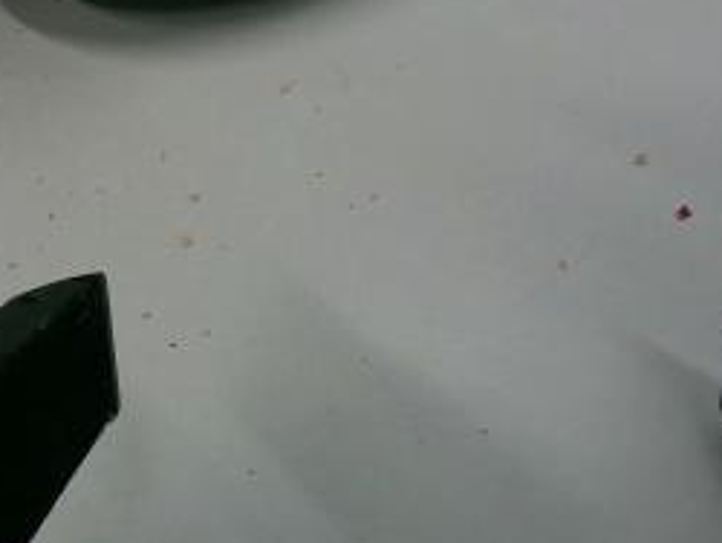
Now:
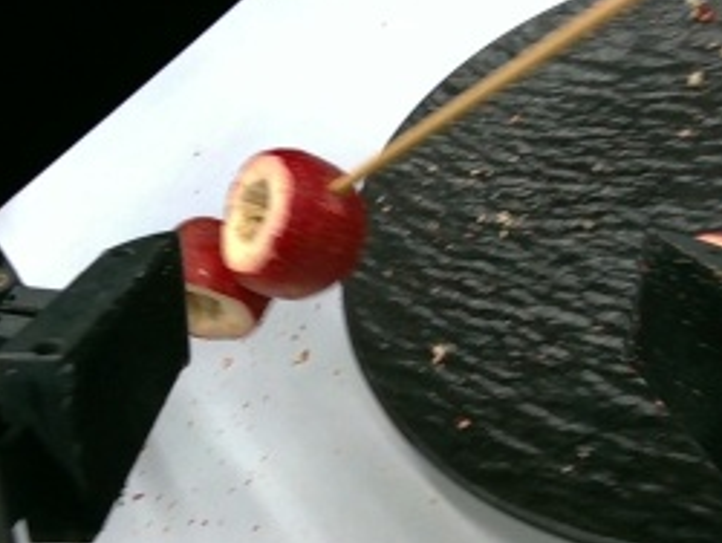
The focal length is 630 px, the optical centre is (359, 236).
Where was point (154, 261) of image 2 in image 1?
on the gripper
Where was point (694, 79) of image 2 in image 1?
out of view
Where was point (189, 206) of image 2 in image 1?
out of view
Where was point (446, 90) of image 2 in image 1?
out of view
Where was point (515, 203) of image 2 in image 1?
out of view
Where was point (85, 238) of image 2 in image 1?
out of view
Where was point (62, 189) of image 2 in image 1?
out of view
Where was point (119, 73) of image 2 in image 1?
out of view
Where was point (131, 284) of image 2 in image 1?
on the gripper
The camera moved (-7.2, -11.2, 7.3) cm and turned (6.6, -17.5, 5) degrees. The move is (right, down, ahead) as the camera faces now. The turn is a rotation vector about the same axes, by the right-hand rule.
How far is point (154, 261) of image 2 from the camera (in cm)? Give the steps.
Same point in image 1: it moves with the camera, so can't triangulate
Depth by eye ≈ 8.5 cm
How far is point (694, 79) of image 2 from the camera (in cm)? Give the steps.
Same point in image 1: out of view, so can't triangulate
Depth by eye ≈ 21.0 cm
